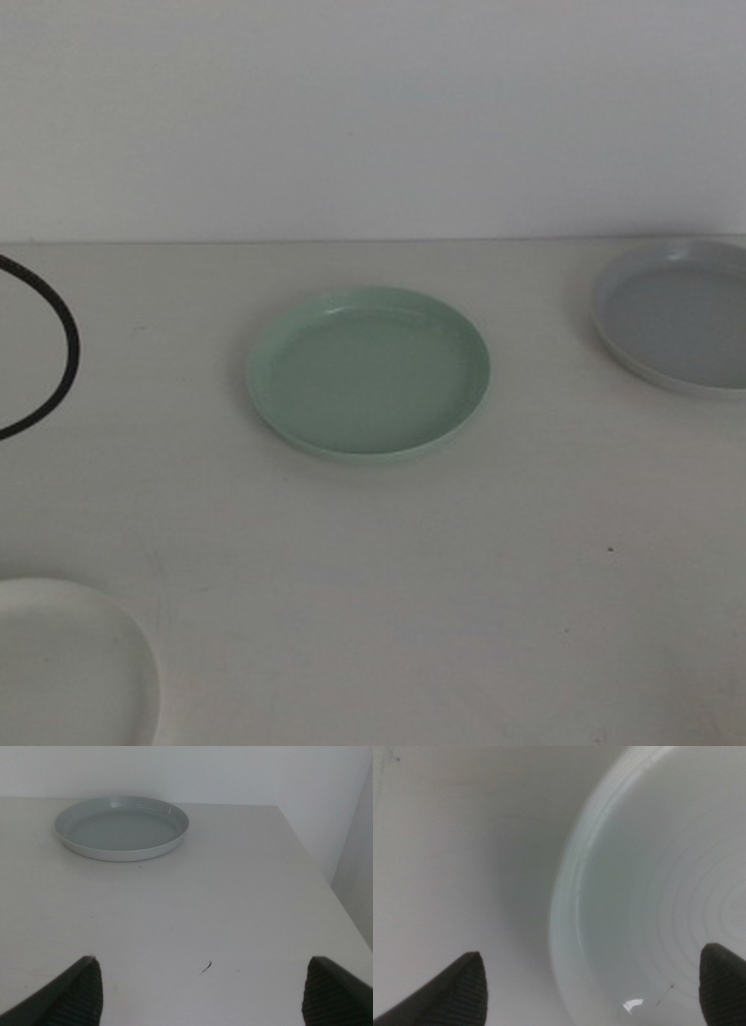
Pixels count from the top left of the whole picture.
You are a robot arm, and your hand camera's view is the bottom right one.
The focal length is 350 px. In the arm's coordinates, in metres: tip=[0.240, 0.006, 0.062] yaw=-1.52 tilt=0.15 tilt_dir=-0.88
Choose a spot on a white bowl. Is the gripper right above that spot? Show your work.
White bowl: at (700, 894)
Where the gripper would land: (581, 932)
Gap right in the picture ≈ 0.052 m
Gap up in the picture ≈ 0.015 m
Picture right, in the arm's axes = (cos(yaw), sin(yaw)) = (cos(-1.52), sin(-1.52)) = (0.051, -0.999)
Picture up, in the arm's axes = (-sin(yaw), cos(yaw)) = (0.999, 0.051)
Move = gap right × picture right + gap up × picture up = 0.052 × (0.051, -0.999) + 0.015 × (0.999, 0.051) = (0.018, -0.051) m
Goal = tip + move = (0.240, 0.006) + (0.018, -0.051) = (0.258, -0.045) m
Distance to move = √(0.018² + (-0.051)²) = 0.054 m
Lined up (within 0.02 m)? 0.054 ≥ 0.02, so no
